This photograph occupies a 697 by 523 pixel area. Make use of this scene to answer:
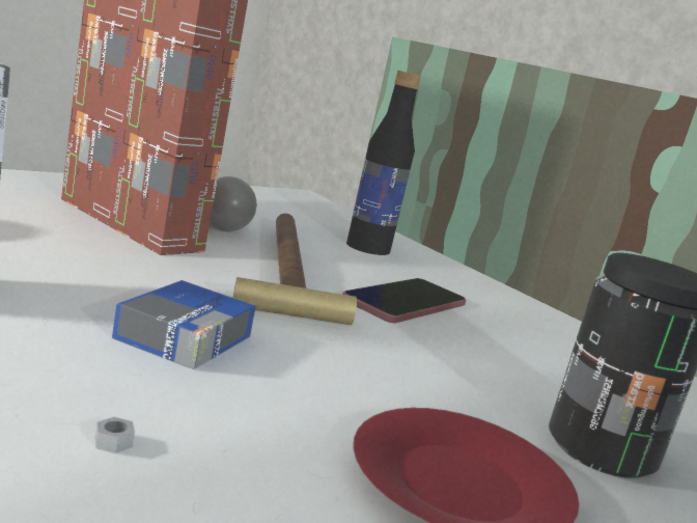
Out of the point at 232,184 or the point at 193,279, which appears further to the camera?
the point at 232,184

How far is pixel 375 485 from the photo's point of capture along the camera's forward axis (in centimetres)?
40.2

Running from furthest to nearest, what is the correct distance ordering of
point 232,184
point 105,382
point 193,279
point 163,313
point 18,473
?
point 232,184, point 193,279, point 163,313, point 105,382, point 18,473

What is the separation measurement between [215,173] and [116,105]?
0.129m

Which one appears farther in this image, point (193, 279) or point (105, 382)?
point (193, 279)

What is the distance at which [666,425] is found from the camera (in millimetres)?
488

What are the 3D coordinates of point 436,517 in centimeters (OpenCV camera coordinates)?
(4.7, 13.8, 38.8)

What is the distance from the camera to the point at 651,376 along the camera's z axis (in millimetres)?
473

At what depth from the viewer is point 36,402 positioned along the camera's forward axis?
1.444 feet

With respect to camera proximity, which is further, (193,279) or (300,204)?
(300,204)

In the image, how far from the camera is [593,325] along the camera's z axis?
49.6 centimetres

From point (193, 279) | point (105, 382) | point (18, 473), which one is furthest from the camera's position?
point (193, 279)

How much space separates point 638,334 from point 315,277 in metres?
0.392

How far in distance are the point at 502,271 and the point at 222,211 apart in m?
0.453

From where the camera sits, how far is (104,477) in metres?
0.384

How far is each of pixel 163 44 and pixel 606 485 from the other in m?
0.561

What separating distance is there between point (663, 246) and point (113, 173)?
2.168ft

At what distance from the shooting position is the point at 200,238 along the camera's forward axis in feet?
2.550

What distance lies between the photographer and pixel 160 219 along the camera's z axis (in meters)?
0.741

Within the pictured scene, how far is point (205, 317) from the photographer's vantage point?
1.785 ft

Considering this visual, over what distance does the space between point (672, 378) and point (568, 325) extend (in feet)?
1.146

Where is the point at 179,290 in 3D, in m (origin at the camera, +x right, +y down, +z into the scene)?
(-0.135, 0.023, 0.586)

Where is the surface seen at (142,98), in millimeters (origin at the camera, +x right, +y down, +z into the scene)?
(-209, -166, 746)
